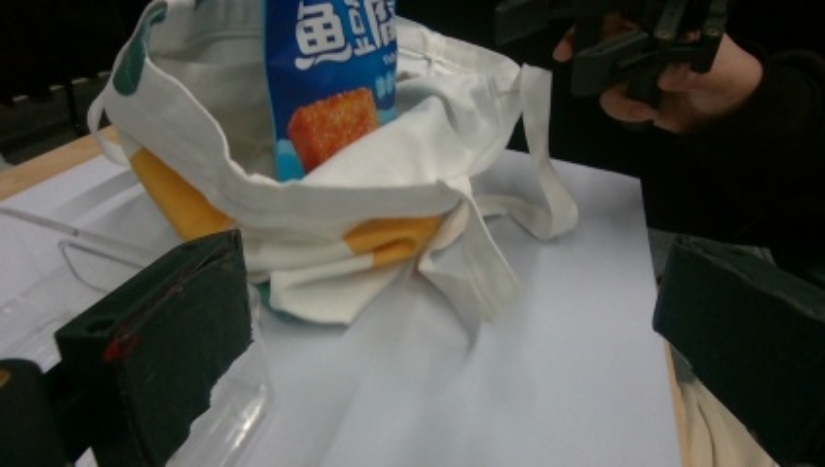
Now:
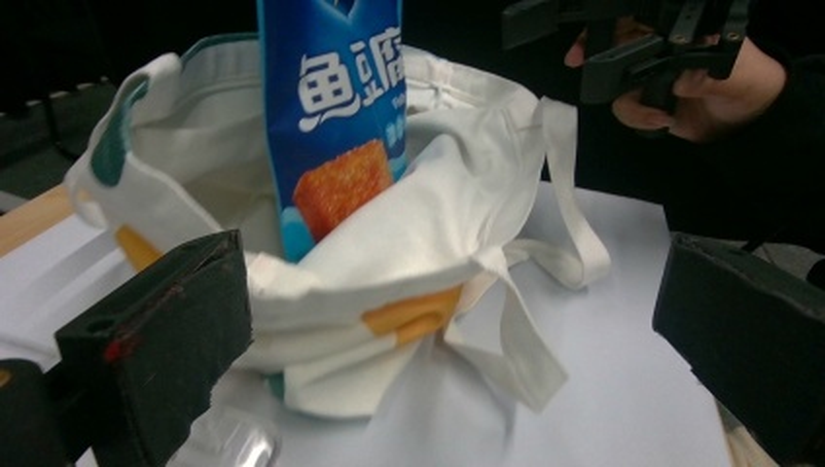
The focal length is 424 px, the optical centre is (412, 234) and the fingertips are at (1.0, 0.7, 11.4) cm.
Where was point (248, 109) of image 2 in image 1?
[251, 56]
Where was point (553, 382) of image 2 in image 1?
[505, 287]
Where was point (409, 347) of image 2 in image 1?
[386, 273]
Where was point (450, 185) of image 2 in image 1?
[431, 132]
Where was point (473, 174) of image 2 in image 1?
[456, 130]
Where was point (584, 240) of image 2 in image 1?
[554, 192]
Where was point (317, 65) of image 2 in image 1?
[313, 13]
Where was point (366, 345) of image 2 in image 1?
[345, 261]
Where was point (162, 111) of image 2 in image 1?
[177, 42]
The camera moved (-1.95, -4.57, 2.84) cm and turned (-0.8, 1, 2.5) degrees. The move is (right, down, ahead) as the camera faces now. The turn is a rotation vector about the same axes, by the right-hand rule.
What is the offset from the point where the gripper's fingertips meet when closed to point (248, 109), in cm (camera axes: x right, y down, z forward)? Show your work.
Match in image 1: (251, 56)
Lens distortion: small
Corrected for the turn = (251, 56) rotated by (0.8, -1, -2.5) degrees = (234, 55)
Shift in y = 55 - 109 = -54 px
Pixels from centre = 55 - 234 = -179 px
Depth = (focal length * move down - pixels from centre * move ahead) / shift = (424 * (-4.57) - (-179) * 2.84) / (-54) = (-1937.68 - (-508.36)) / (-54) = -1429.32 / (-54) = 26.5 cm
Right of the camera ~ -10.4 cm
Down from the camera ~ -7.8 cm
Offset = (right, down, depth) - fingertips = (-10.4, -7.8, 26.5) - (1.0, 0.7, 11.4) = (-11.4, -8.5, 15.1) cm
Between the fingers? no
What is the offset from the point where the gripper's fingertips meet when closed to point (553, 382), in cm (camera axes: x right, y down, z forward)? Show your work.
Match in image 1: (505, 287)
Lens distortion: small
Corrected for the turn = (505, 287) rotated by (0.8, -1, -2.5) degrees = (499, 277)
Shift in y = 277 - 382 = -105 px
Pixels from centre = 277 - 234 = 43 px
Depth = (focal length * move down - pixels from centre * move ahead) / shift = (424 * (-4.57) - 43 * 2.84) / (-105) = (-1937.68 - 122.12) / (-105) = -2059.8 / (-105) = 19.6 cm
Right of the camera = (x - centre x) * depth / focal length = (553 - 412) * 19.6 / 424 = 6.5 cm
Down from the camera = (y - centre y) * depth / focal length = (382 - 234) * 19.6 / 424 = 6.8 cm
Offset = (right, down, depth) - fingertips = (6.5, 6.8, 19.6) - (1.0, 0.7, 11.4) = (5.5, 6.1, 8.2) cm
Between the fingers? no
